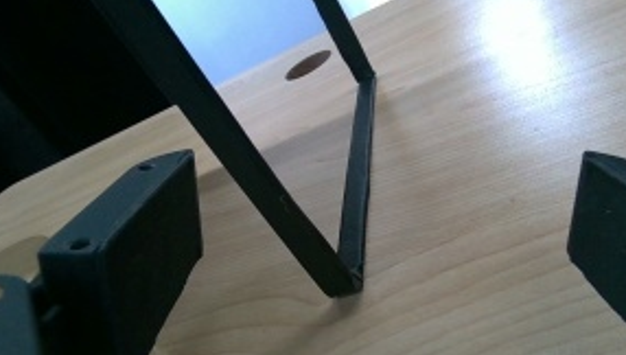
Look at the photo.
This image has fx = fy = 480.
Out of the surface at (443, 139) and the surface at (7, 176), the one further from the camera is the surface at (7, 176).
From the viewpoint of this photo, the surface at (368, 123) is twenty-eight centimetres away.
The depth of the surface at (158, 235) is nine centimetres.
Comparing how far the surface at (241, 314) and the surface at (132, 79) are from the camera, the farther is the surface at (132, 79).
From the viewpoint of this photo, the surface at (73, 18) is one hundred fifty-four centimetres away.
